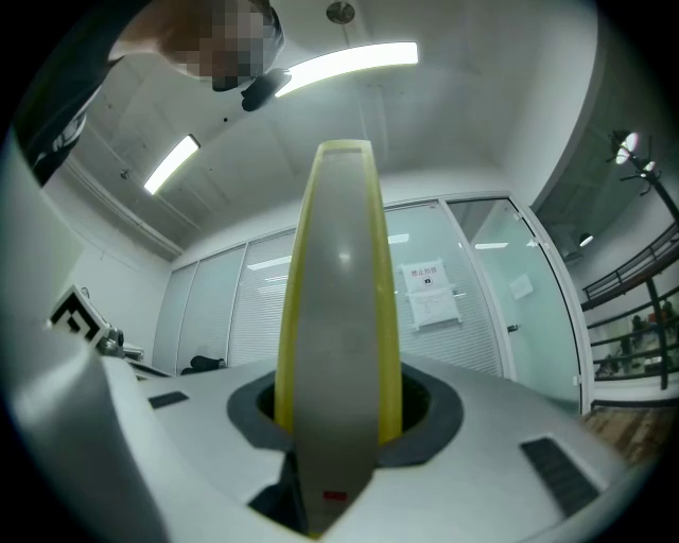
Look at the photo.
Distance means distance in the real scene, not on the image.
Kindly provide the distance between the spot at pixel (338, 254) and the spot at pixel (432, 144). About 2.801 m
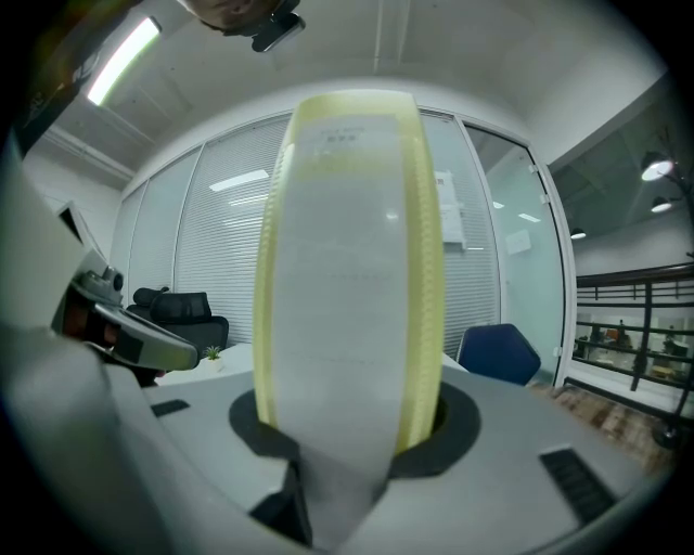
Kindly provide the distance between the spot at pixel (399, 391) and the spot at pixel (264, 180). About 1.187 m
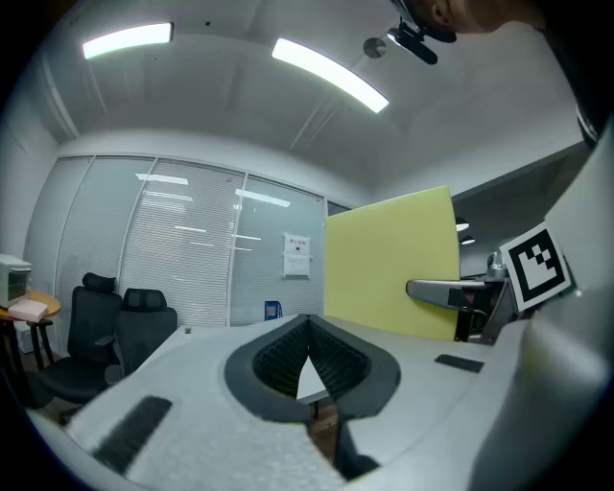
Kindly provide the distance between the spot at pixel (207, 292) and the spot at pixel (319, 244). About 1.335 m
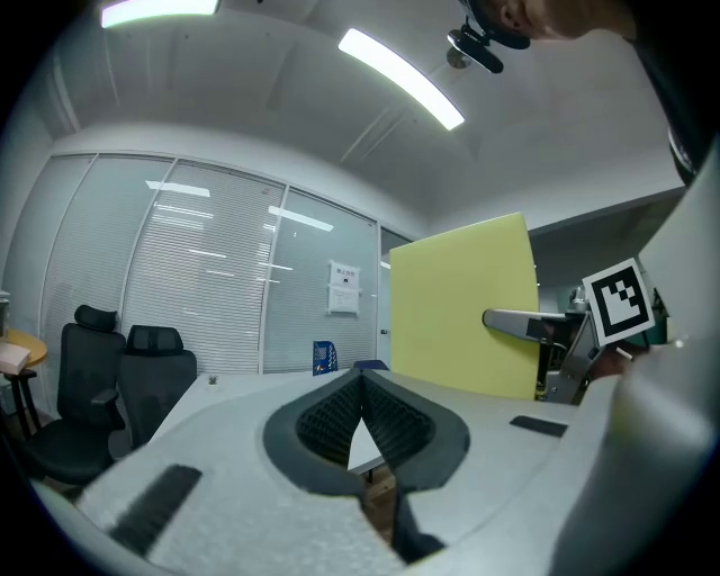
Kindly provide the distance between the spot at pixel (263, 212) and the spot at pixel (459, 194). About 2.718 m
